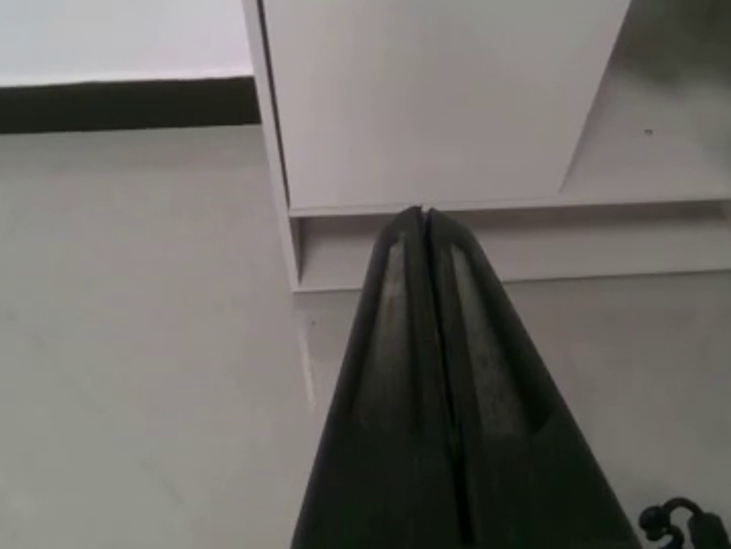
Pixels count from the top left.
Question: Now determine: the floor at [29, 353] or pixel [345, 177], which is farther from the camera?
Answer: the floor at [29, 353]

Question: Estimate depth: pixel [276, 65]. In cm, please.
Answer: 39.9 cm

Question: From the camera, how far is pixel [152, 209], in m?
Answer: 0.667 m

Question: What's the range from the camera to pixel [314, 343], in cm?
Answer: 59.6 cm

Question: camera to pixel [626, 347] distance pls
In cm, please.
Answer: 60.2 cm

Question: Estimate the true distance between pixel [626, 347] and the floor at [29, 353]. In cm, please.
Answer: 53.2 cm

